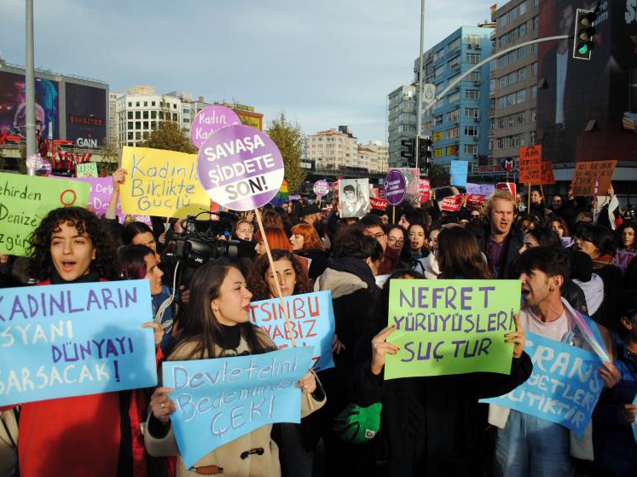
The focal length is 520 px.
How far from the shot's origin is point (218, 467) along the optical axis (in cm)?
257

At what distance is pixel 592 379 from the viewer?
2.98 m

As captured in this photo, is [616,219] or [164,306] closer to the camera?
[164,306]

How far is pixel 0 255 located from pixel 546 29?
174 ft

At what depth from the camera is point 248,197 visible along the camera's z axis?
3559mm

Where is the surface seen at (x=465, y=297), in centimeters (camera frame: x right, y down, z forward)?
(79, 32, 284)

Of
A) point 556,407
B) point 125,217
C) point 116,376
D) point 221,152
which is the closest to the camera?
point 116,376

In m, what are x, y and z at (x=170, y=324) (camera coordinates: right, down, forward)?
(-1.12, 0.65, 3.92)

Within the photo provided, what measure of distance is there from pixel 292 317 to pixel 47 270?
1.53 m

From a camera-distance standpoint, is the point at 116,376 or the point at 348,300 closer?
the point at 116,376

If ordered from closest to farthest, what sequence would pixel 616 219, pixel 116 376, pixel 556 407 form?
pixel 116 376
pixel 556 407
pixel 616 219

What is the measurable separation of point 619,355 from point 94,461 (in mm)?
3066

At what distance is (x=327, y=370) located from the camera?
372 cm

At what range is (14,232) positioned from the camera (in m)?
3.78

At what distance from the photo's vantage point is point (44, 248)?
9.75 ft

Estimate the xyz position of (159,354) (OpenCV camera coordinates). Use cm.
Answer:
(-87, 63, 281)

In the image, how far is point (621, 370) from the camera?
3.17 metres

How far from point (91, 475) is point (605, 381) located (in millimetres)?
2788

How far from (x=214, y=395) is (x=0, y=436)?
1.47m

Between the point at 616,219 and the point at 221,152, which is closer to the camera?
the point at 221,152

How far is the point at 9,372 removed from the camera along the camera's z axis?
2456mm

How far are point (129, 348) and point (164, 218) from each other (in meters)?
6.82

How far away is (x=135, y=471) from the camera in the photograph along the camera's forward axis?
106 inches
